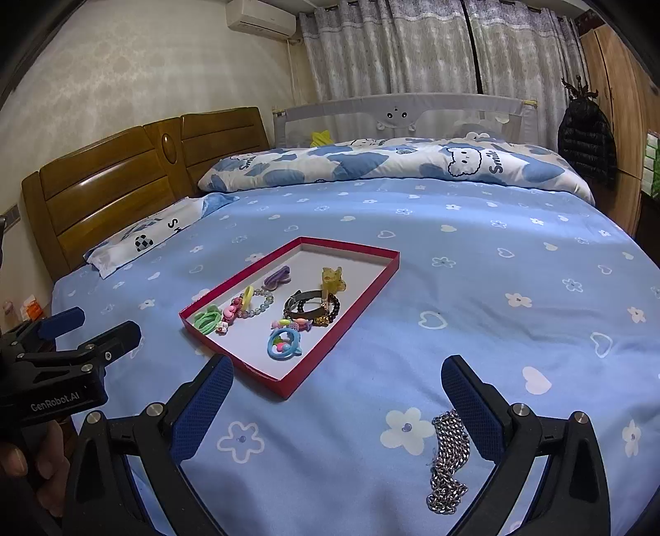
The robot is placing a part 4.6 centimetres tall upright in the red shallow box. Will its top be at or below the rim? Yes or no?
No
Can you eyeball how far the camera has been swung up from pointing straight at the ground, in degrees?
Approx. 62°
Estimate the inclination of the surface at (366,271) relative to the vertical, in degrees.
Approx. 87°
